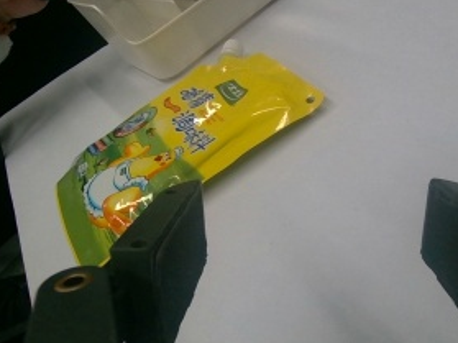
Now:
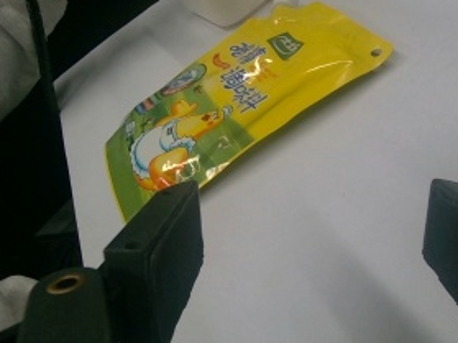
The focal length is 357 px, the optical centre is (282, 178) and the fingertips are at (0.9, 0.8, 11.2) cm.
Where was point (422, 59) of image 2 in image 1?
[349, 106]
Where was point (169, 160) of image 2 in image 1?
[123, 198]
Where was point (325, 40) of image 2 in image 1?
[267, 87]
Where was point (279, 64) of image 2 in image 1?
[226, 109]
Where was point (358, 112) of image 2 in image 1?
[296, 151]
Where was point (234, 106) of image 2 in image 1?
[185, 148]
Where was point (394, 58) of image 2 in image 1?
[326, 104]
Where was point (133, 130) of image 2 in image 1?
[86, 171]
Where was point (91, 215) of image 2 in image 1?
[39, 255]
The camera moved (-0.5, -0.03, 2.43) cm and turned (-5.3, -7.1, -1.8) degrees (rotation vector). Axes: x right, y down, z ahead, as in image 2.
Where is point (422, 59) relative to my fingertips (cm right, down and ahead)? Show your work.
In image 1: (349, 106)
Lens distortion: small
Without the rotation = (349, 106) rotated by (5.3, 7.1, 1.8) degrees = (401, 71)
Parallax in x = 401 - 422 = -21 px
Pixels from centre = 401 - 282 = 119 px
Depth = (focal length * move right - pixels from centre * move ahead) / parallax = (357 * (-0.5) - 119 * 2.43) / (-21) = (-178.5 - 289.17) / (-21) = -467.67 / (-21) = 22.3 cm
Right of the camera = (x - centre x) * depth / focal length = (422 - 282) * 22.3 / 357 = 8.7 cm
Down from the camera = (y - centre y) * depth / focal length = (59 - 178) * 22.3 / 357 = -7.4 cm
From the fingertips = (right, down, depth) - fingertips = (8.7, -7.4, 22.3) - (0.9, 0.8, 11.2) = (7.8, -8.2, 11.1) cm
Is that point where the fingertips would close? no
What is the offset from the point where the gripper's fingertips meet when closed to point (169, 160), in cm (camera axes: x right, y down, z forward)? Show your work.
In image 1: (123, 198)
Lens distortion: small
Without the rotation = (123, 198) rotated by (5.3, 7.1, 1.8) degrees = (174, 161)
Parallax in x = 174 - 169 = 5 px, too small to triangulate
Depth ≈ 22.5 cm
Right of the camera = (x - centre x) * depth / focal length = (169 - 282) * 22.5 / 357 = -7.1 cm
Down from the camera = (y - centre y) * depth / focal length = (160 - 178) * 22.5 / 357 = -1.1 cm
From the fingertips = (right, down, depth) - fingertips = (-7.1, -1.1, 22.5) - (0.9, 0.8, 11.2) = (-8.0, -1.9, 11.3) cm
Is that point where the fingertips would close? no
